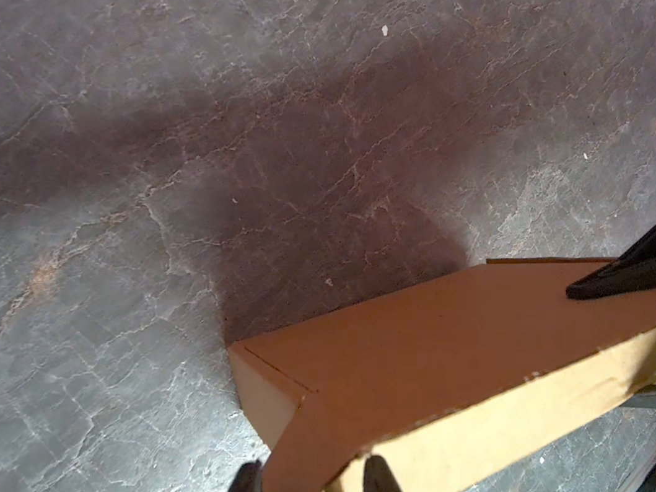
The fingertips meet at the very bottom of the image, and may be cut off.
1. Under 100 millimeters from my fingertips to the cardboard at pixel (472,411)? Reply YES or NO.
YES
